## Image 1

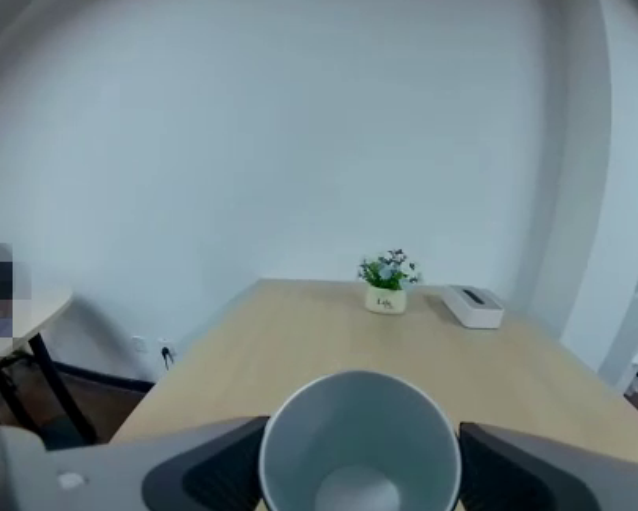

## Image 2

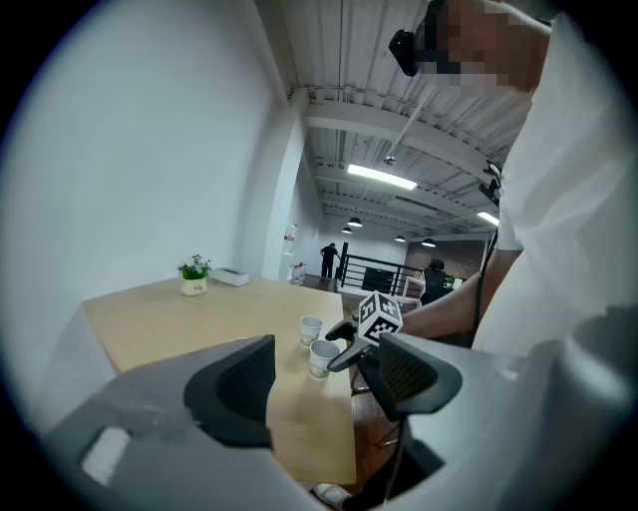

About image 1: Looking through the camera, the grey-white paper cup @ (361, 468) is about 8.2 cm away.
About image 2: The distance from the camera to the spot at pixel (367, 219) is 449.7 cm.
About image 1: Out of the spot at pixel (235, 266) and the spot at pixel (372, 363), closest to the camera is the spot at pixel (372, 363).
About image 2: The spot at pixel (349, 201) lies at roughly 418.7 cm from the camera.
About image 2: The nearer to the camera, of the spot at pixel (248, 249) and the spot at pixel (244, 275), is the spot at pixel (244, 275).
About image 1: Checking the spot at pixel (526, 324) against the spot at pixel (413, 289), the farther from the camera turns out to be the spot at pixel (413, 289).
